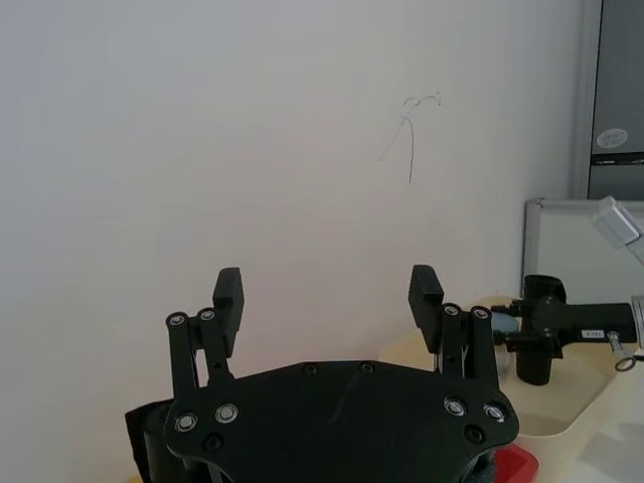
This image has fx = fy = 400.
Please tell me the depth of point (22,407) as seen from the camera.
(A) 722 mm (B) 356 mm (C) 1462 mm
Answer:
(B)
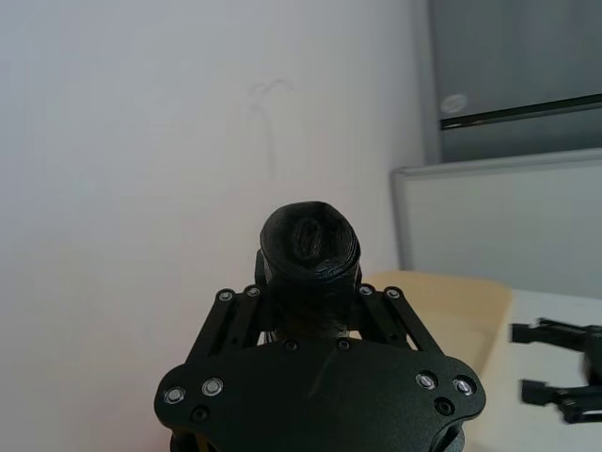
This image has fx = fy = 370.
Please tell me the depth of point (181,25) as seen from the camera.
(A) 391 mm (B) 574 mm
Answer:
(A)
